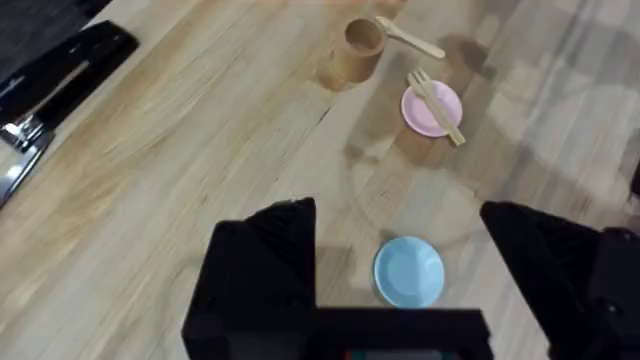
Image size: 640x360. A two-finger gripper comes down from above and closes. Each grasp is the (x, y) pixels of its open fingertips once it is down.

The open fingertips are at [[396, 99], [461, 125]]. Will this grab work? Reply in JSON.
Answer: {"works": true}

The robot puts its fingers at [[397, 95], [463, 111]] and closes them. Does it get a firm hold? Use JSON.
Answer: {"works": true}

